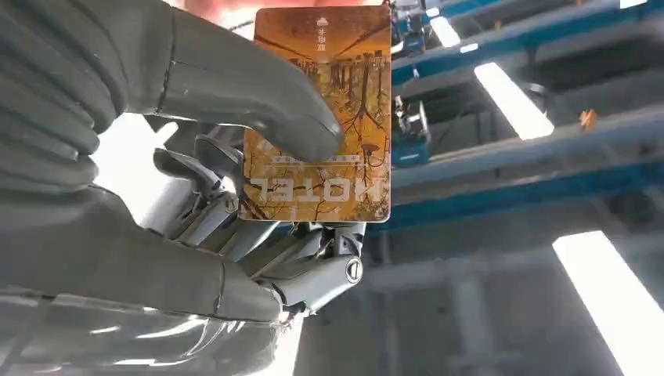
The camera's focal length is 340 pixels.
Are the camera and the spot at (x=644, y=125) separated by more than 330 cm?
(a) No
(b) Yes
(a)
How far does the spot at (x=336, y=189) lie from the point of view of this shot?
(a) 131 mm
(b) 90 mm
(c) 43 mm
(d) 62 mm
(a)
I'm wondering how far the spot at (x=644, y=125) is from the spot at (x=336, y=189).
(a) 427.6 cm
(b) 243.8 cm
(b)
